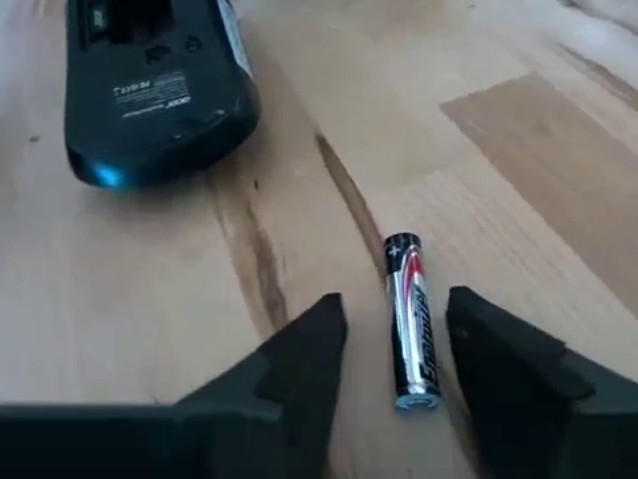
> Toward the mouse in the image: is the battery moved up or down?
up
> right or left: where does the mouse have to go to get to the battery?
right
